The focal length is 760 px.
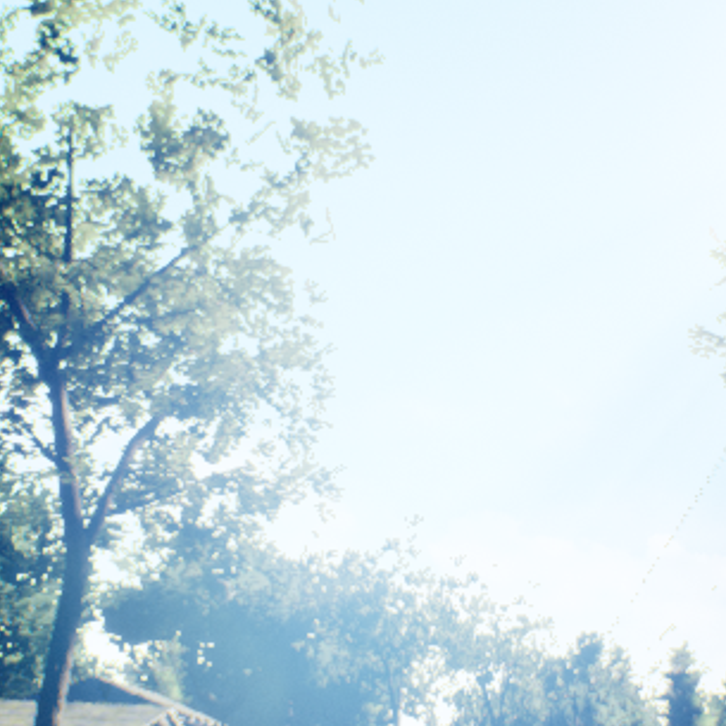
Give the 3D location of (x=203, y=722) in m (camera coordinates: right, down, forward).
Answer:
(-12.41, 29.30, 61.48)

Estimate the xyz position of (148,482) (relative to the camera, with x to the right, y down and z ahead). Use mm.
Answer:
(-5358, 3239, 20638)

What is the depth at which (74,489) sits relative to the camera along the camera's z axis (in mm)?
20321

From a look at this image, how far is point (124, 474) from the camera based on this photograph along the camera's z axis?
2203 centimetres

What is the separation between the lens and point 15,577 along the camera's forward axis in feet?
231

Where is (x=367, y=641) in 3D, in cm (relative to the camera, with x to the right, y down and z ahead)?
(76, 2433, 6435)

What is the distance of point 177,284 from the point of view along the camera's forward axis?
17.8 m

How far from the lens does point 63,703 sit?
59.5 feet

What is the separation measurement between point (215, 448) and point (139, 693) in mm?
38110

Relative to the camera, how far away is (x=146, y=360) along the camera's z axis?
80.1ft

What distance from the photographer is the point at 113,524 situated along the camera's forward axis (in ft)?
251

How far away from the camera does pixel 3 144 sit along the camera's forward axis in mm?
20274

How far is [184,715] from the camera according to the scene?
5498cm
